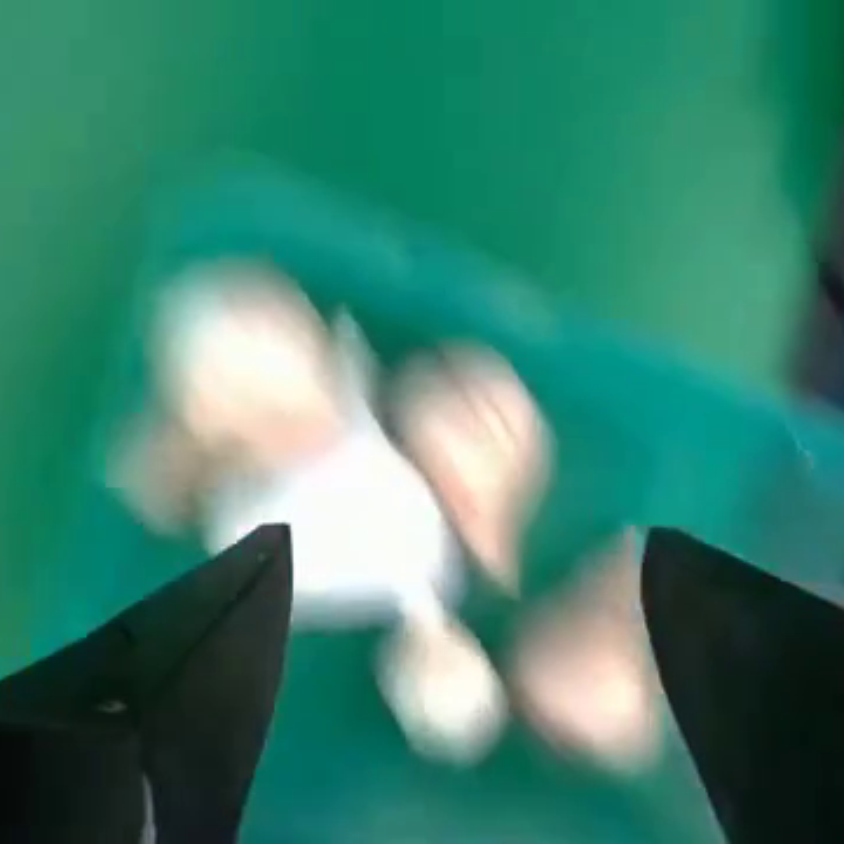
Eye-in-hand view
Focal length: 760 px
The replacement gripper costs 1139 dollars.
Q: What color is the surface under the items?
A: Green to teal
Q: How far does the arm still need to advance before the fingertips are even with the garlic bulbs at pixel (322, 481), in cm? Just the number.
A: 6.9
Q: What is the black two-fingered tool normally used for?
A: It is used for gripping and picking up objects.
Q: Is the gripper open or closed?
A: Open
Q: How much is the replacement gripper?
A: 1139 dollars
